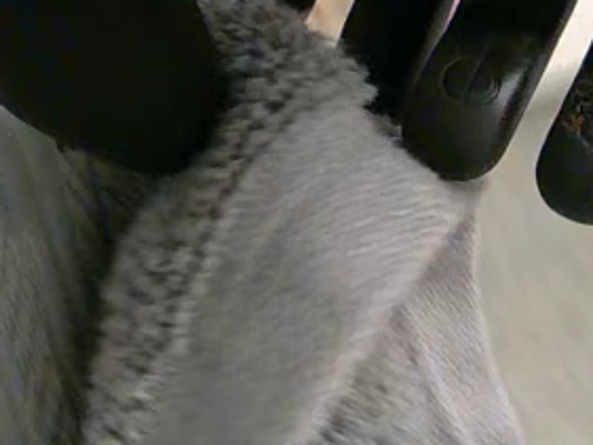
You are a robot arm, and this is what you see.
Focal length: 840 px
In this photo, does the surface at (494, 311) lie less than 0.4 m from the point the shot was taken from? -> No.
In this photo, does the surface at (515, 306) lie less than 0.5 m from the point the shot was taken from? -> No.
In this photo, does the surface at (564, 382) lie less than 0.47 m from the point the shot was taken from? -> No.
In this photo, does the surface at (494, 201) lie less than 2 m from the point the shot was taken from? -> Yes.
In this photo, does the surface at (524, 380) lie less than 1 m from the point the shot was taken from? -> Yes.
